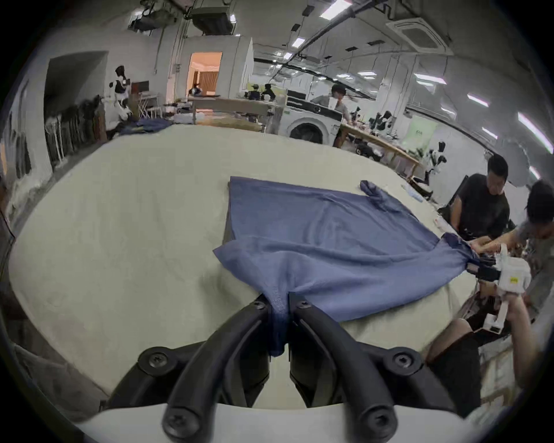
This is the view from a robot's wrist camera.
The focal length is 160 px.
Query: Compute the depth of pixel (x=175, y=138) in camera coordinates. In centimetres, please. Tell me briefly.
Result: The range from the camera to pixel (x=175, y=138) is 57.0 centimetres.
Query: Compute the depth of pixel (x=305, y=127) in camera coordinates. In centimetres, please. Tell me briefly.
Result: The range from the camera to pixel (x=305, y=127) is 140.2 centimetres.
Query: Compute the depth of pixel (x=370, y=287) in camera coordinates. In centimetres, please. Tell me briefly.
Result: The range from the camera to pixel (x=370, y=287) is 22.2 centimetres.
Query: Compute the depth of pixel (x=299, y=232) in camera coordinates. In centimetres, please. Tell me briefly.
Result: The range from the camera to pixel (x=299, y=232) is 23.0 centimetres.
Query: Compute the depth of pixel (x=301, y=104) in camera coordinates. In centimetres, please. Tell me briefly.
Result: The range from the camera to pixel (x=301, y=104) is 121.9 centimetres.
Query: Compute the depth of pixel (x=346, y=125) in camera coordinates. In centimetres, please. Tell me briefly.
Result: The range from the camera to pixel (x=346, y=125) is 142.1 centimetres.
